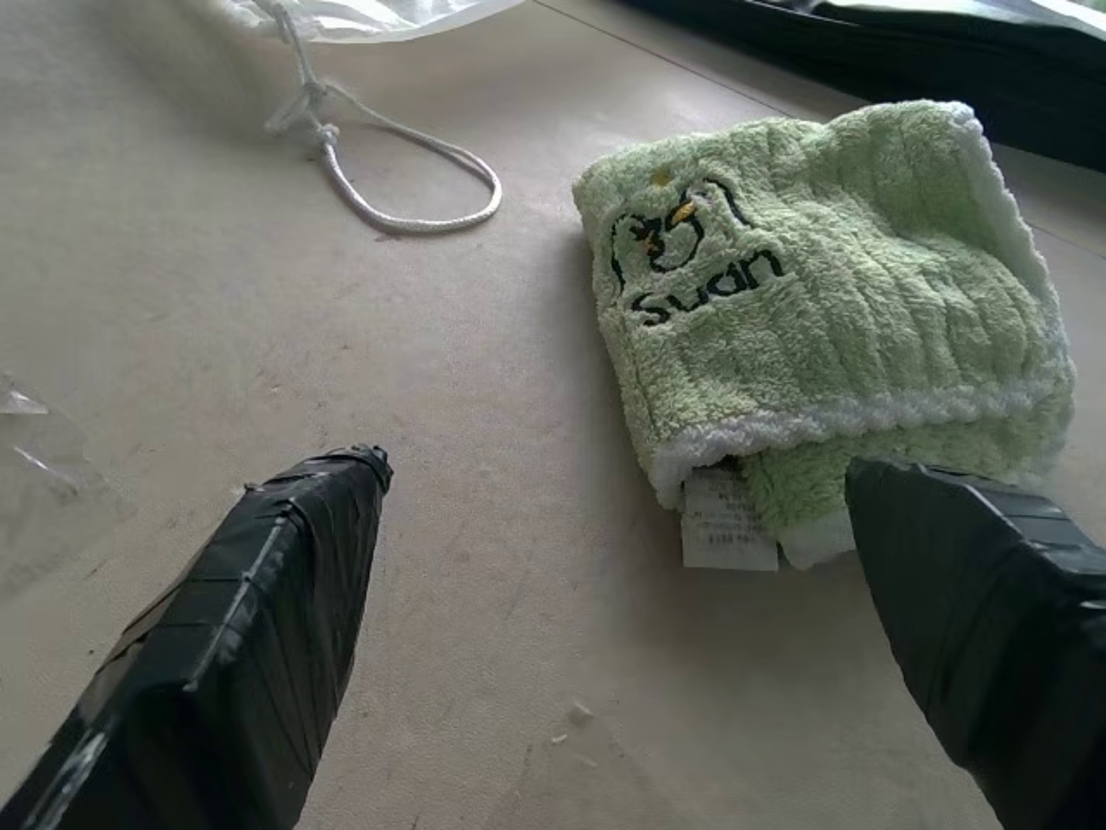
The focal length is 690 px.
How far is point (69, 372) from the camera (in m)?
0.171
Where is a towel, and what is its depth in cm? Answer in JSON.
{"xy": [823, 294], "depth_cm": 16.4}
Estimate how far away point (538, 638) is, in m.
0.141
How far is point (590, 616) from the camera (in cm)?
14.5
